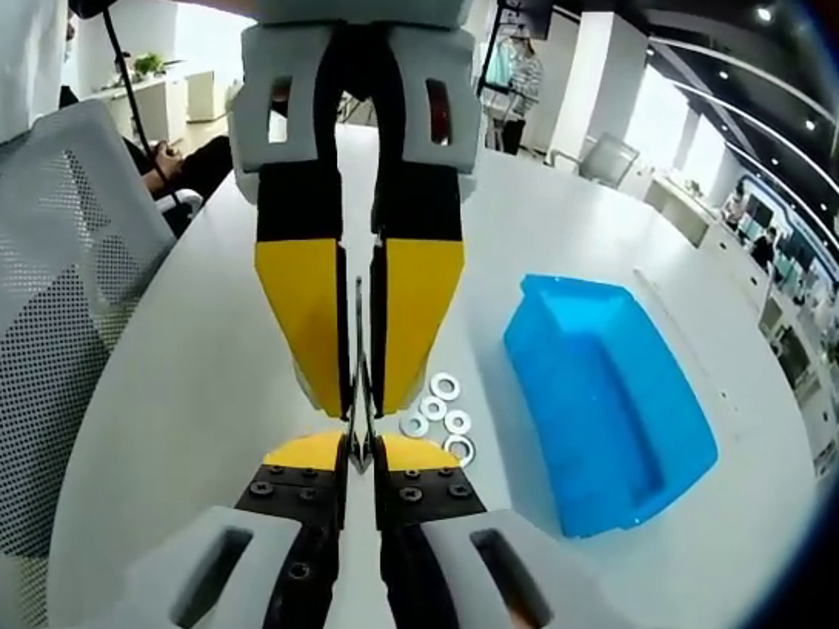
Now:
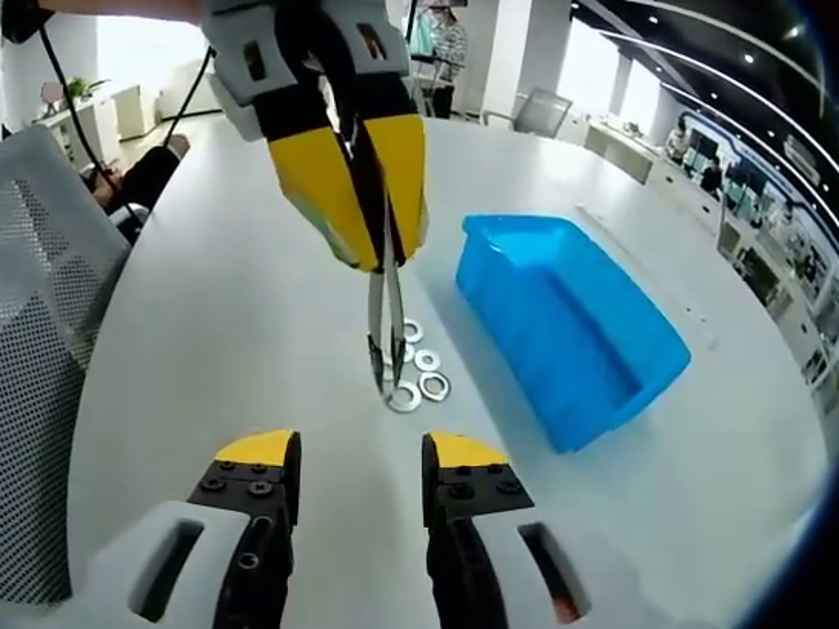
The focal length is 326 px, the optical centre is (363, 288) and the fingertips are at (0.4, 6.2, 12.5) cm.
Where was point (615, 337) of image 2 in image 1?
[649, 422]
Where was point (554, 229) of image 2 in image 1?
[610, 298]
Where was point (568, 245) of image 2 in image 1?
[621, 316]
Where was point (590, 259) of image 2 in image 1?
[639, 332]
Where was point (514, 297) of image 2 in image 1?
[559, 366]
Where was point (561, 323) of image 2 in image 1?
[600, 401]
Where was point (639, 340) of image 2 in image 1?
[671, 428]
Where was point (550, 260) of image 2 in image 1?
[601, 330]
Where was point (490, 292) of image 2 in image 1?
[535, 358]
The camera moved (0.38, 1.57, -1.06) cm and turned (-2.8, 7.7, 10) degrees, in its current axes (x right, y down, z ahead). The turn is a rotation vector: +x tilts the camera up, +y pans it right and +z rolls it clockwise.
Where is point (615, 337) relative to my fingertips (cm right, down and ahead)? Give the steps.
Match in image 1: (649, 422)
Lens distortion: too large to triangulate
Estimated depth ≈ 19.8 cm
Right of the camera ≈ 19.8 cm
Down from the camera ≈ 3.9 cm
From the fingertips = (right, down, depth) - fingertips = (19.8, 3.9, 19.8) - (0.4, 6.2, 12.5) = (19.4, -2.3, 7.3) cm
Between the fingers? no
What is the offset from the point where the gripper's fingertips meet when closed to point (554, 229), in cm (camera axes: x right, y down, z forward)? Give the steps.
Match in image 1: (610, 298)
Lens distortion: too large to triangulate
Estimated depth ≈ 24.6 cm
Right of the camera ≈ 16.7 cm
Down from the camera ≈ -5.1 cm
From the fingertips = (right, down, depth) - fingertips = (16.7, -5.1, 24.6) - (0.4, 6.2, 12.5) = (16.3, -11.3, 12.1) cm
Between the fingers? no
